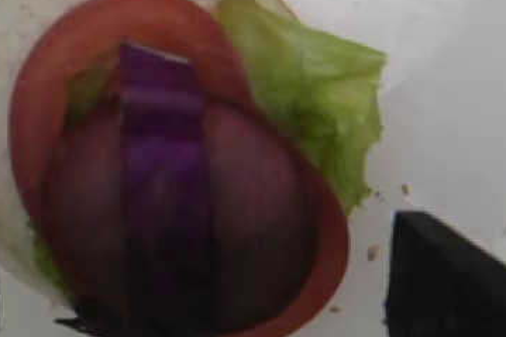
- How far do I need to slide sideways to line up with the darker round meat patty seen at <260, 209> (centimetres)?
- 1.3 cm right
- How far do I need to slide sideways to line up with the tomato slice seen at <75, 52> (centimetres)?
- 2.5 cm left
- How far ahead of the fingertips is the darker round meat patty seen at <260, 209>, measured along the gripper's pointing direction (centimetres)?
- about 1.9 cm
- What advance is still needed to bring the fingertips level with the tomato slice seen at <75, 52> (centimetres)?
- about 4.1 cm
